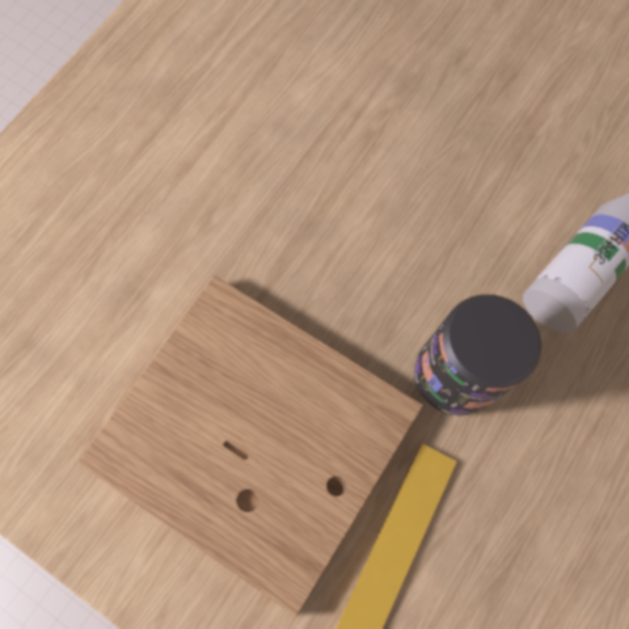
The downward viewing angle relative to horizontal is 70 degrees.
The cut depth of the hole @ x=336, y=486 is 2 centimeters.
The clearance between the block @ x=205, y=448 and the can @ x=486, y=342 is 1 centimeter.
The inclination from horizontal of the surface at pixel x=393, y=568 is 0 degrees.
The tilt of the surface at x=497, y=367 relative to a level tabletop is 0 degrees.
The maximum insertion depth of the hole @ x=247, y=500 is 1 centimeter.
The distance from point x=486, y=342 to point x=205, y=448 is 24 centimeters.
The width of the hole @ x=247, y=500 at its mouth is 2 centimeters.
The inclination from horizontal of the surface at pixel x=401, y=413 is 0 degrees.
